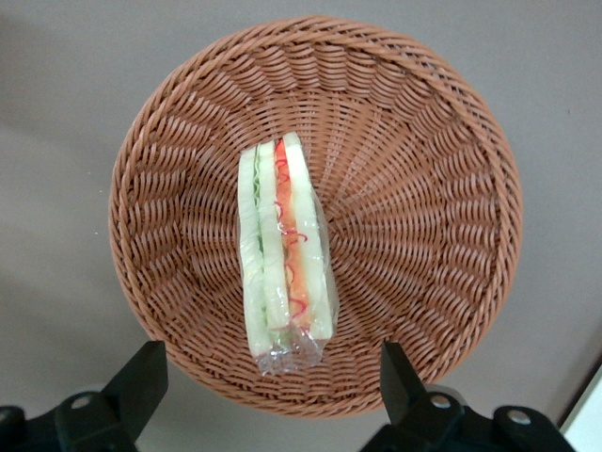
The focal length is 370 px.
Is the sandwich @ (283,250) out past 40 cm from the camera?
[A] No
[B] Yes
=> A
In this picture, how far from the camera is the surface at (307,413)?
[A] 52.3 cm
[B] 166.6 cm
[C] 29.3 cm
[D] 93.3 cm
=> C
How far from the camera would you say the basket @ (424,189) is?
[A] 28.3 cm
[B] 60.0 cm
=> A
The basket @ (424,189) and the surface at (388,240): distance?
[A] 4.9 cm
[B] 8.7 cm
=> A
